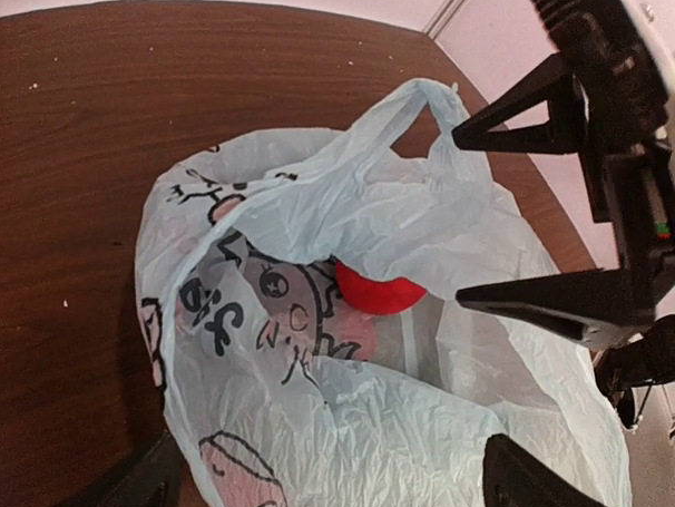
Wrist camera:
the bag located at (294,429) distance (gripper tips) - 3 in
